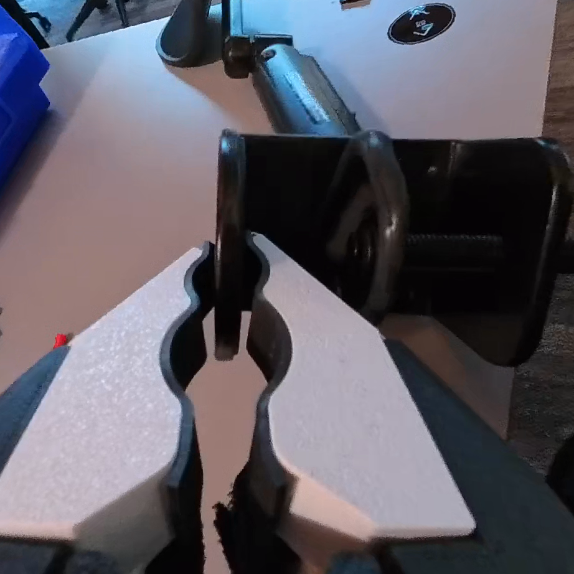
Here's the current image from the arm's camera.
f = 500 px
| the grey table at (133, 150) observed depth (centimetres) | 32.4 |
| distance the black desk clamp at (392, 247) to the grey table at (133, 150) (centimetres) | 25.6 |
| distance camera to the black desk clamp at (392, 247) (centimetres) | 11.7 |
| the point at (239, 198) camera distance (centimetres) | 11.4 |
